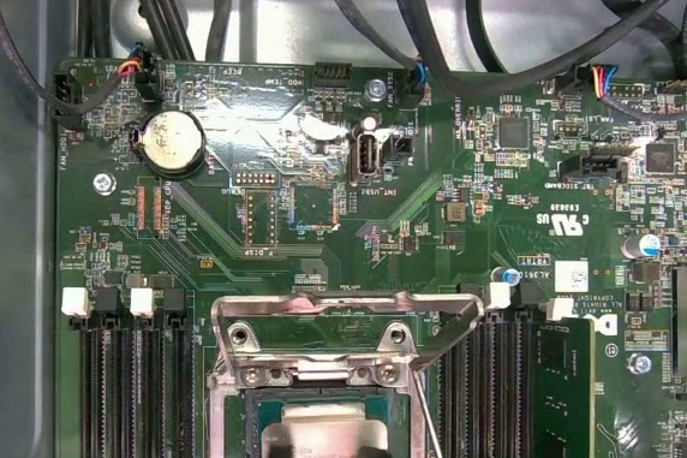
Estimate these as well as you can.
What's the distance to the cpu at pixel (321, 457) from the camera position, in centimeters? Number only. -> 15.9
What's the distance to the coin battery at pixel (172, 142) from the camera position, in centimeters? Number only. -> 16.0
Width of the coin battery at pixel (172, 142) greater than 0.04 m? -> no
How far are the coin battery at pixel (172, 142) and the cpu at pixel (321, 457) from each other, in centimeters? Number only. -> 11.7
